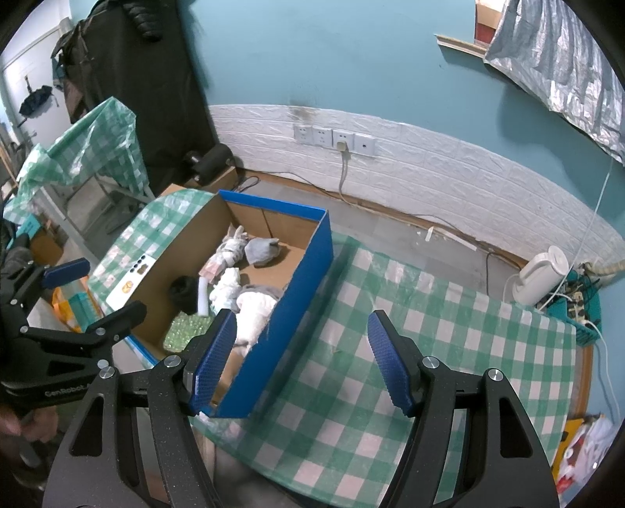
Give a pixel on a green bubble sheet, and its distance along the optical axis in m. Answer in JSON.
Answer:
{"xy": [183, 330], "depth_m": 0.345}

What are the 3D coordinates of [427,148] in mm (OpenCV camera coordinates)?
(412, -343, 661)

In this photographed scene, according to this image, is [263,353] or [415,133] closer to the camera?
[263,353]

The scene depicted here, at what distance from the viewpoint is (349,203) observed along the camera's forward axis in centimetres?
102.4

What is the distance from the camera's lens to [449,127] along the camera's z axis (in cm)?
56.3

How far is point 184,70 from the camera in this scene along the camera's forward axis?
753mm

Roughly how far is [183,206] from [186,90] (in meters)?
0.700

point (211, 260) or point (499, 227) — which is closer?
point (211, 260)

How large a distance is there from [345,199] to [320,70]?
1.829 ft

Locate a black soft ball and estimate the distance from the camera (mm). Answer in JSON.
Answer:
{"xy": [183, 291], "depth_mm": 360}

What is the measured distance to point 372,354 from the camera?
0.325 m

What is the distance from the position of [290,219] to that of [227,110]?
2.961 feet

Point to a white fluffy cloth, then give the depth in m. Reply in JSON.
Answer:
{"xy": [253, 313], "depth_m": 0.310}

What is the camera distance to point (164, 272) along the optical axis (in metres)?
0.355

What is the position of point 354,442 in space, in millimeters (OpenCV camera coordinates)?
(71, 259, 249)

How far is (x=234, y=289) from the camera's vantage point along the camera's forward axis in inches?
14.54

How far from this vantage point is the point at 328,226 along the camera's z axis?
35.1 cm

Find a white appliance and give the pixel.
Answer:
(541,279)

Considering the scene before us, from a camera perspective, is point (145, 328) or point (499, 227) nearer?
point (145, 328)

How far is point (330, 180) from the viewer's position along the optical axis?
39.57 inches

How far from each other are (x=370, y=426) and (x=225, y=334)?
0.292 metres
